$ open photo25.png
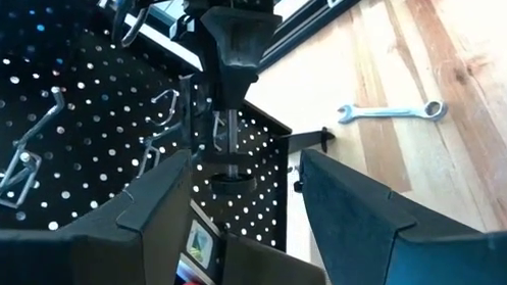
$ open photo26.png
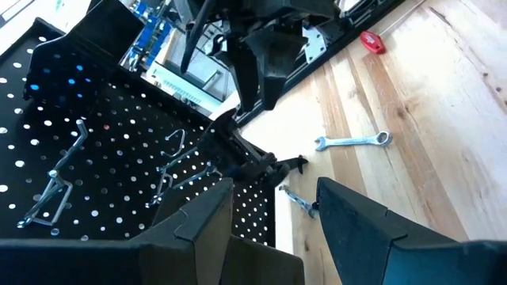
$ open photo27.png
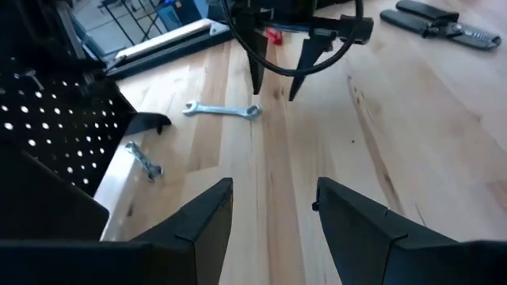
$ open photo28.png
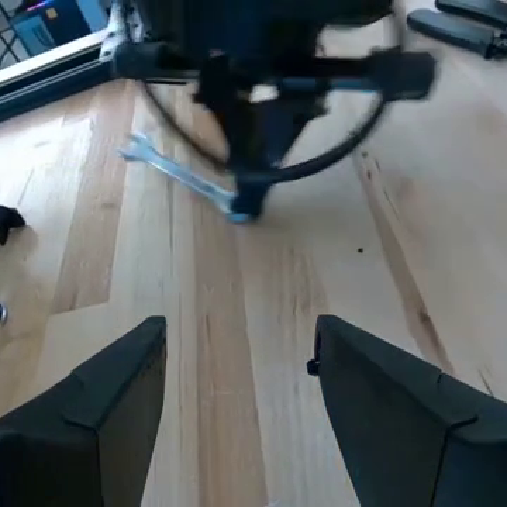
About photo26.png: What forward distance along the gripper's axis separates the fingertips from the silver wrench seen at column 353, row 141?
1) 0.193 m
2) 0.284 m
2
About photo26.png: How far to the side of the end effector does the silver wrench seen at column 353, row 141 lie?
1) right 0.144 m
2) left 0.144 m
1
